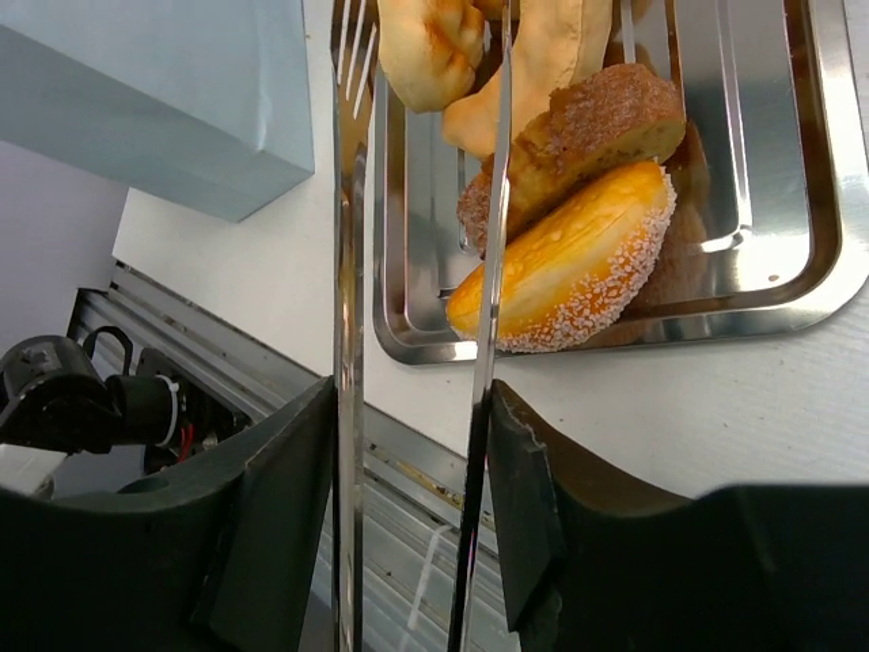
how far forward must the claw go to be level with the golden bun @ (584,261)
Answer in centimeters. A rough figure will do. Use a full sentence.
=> For the fingertips to be even with the golden bun @ (584,261), the arm must advance 8 centimeters.
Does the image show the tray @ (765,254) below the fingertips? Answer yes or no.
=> No.
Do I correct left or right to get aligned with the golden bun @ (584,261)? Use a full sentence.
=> Relative to my fingers, the golden bun @ (584,261) is on my right.
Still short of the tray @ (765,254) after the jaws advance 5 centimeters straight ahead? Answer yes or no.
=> Yes
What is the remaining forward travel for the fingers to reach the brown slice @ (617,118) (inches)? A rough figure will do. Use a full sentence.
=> Moving straight along its axis, the tool tip reaches the level of the brown slice @ (617,118) after 5 inches.
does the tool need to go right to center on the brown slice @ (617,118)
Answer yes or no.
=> Yes
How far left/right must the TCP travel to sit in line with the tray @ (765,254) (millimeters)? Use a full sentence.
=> The left/right gap between the gripper fingers and the tray @ (765,254) measures 147 millimeters to the right.
